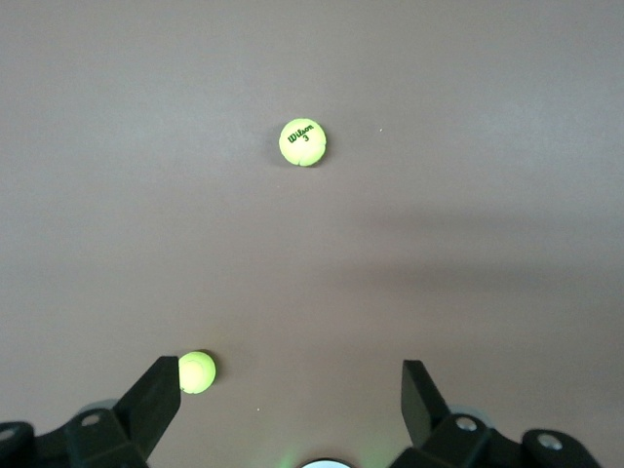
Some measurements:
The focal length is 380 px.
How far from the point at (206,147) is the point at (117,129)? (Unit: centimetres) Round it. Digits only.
14
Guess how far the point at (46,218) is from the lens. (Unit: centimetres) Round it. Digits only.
62
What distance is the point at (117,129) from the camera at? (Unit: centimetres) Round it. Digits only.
59
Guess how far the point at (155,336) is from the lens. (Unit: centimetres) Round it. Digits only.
66
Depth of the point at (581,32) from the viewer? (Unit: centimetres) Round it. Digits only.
56
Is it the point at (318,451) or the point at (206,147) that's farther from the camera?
point at (318,451)
